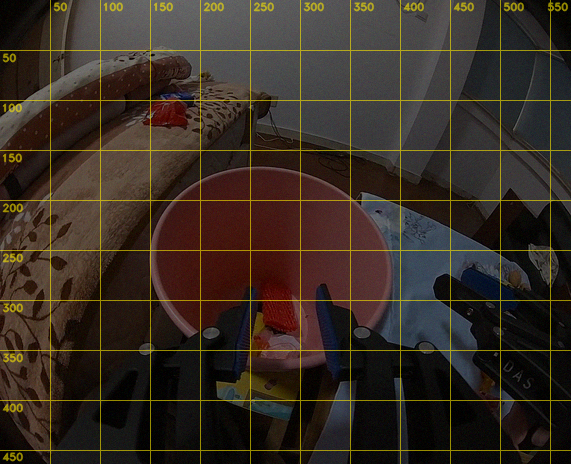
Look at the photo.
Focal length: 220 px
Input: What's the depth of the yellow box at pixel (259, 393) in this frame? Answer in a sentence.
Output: That's 28.3 cm.
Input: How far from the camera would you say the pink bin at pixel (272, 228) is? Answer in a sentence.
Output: It's 30.9 cm away.
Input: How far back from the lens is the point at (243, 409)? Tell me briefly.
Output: Looks like 26.6 cm.
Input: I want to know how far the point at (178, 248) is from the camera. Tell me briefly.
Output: 20.7 cm.
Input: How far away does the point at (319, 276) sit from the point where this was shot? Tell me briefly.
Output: About 32.4 cm from the camera.
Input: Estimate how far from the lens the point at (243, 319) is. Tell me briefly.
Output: 9.1 cm from the camera.
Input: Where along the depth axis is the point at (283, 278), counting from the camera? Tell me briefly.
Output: Depth: 37.8 cm.
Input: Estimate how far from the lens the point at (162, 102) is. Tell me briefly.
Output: 34.8 cm or so.
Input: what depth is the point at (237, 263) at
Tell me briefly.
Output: Maybe 33.6 cm.
